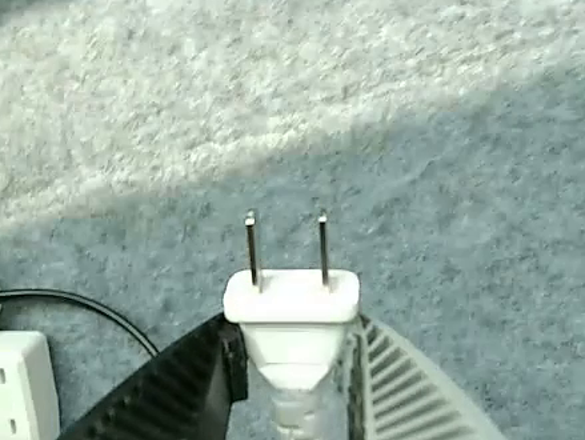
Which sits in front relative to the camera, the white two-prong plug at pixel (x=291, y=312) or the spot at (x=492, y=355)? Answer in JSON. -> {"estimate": "white two-prong plug at pixel (x=291, y=312)"}
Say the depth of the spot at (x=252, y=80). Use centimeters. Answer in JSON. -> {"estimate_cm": 21}
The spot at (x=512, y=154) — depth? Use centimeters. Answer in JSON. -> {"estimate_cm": 21}
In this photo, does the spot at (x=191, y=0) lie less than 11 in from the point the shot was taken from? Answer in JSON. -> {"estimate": true}
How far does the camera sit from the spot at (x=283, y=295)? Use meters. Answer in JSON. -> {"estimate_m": 0.12}
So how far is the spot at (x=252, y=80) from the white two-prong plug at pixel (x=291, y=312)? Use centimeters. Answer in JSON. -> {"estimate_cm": 11}
